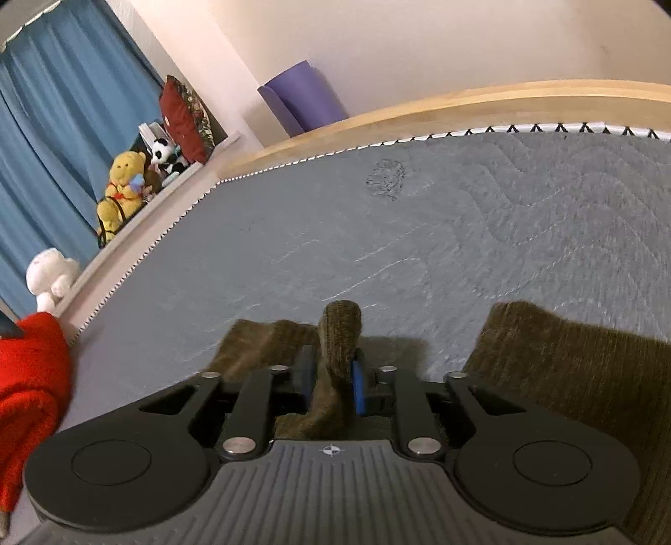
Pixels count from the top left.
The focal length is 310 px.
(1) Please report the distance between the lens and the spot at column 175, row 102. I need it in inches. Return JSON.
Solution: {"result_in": 38.3}
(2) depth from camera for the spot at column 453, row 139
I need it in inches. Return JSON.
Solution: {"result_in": 14.9}
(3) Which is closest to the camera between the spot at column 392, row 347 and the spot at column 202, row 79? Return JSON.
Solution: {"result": "spot at column 392, row 347"}
